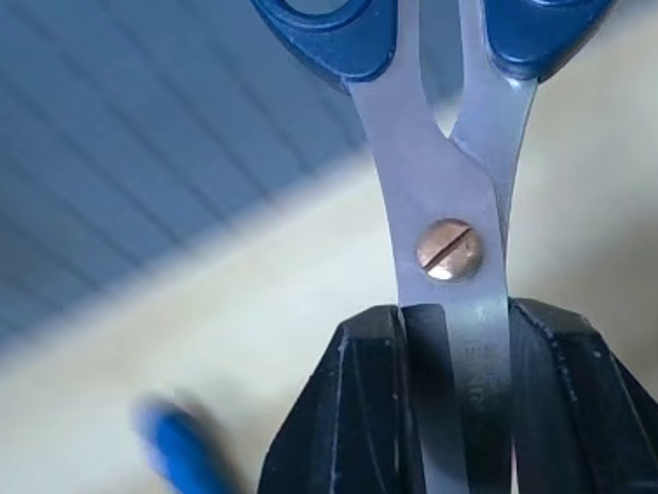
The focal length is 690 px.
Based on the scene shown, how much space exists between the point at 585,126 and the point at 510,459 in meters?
0.209

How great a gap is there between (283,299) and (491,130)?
0.225 meters

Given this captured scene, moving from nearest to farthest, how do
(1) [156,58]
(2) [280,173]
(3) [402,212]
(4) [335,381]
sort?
(4) [335,381], (3) [402,212], (1) [156,58], (2) [280,173]

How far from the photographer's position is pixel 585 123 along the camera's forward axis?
10.81 inches

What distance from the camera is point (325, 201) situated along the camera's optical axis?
33.8 centimetres

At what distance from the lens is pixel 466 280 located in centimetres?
9.7

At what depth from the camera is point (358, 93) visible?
0.105 metres

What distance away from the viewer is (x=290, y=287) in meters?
0.319

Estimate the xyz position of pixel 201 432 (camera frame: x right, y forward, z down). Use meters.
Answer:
(-0.053, 0.296, 0.079)

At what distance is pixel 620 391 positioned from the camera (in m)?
0.073

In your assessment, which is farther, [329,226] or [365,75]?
[329,226]

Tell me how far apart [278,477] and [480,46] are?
0.221 feet

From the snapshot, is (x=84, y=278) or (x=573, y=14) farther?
(x=84, y=278)

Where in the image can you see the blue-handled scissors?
(440,35)

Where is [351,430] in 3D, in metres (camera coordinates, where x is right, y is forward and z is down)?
(0.002, 0.070, 0.019)

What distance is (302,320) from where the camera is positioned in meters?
0.304

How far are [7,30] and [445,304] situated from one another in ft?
0.765

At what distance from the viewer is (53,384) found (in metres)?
0.374
